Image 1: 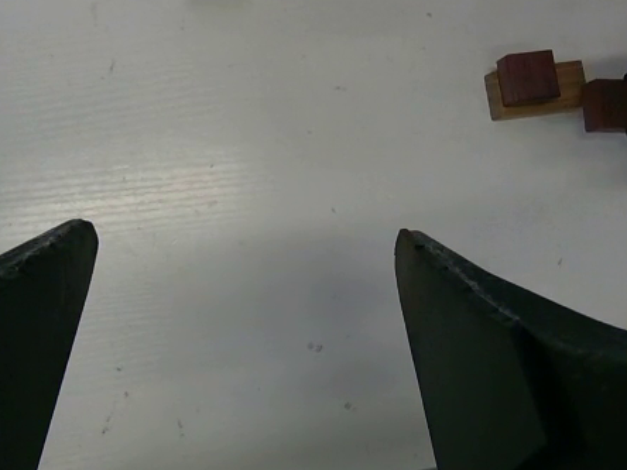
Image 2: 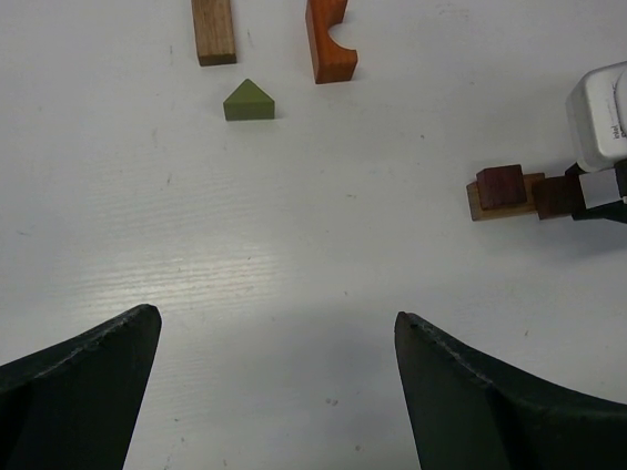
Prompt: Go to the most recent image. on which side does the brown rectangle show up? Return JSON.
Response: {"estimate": "left"}

